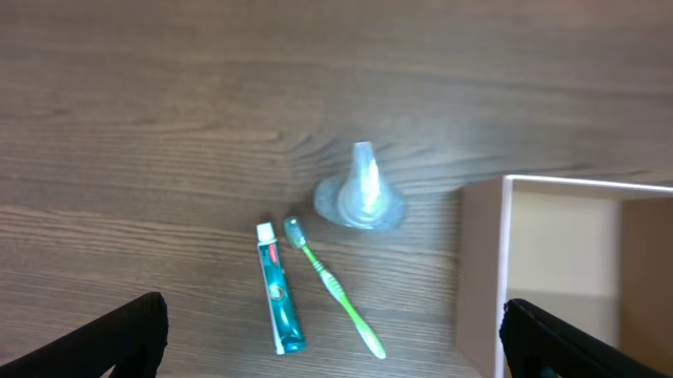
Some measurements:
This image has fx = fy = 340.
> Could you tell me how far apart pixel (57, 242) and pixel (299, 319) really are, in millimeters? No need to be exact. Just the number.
295
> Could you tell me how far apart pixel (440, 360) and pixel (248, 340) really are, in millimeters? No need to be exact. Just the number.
217
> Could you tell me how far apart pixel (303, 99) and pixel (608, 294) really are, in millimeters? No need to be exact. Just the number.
422
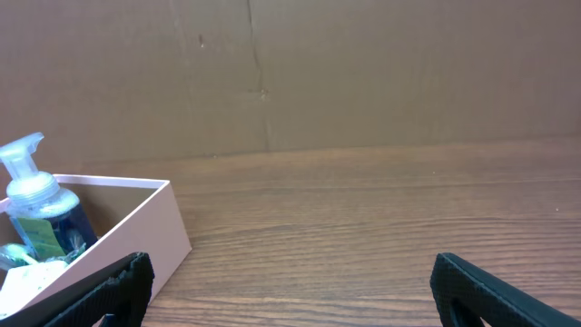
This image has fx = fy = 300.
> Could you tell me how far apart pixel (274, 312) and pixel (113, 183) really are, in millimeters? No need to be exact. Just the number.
251
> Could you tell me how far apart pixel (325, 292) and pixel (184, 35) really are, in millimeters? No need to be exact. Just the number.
501
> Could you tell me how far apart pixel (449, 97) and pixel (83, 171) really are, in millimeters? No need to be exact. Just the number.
790
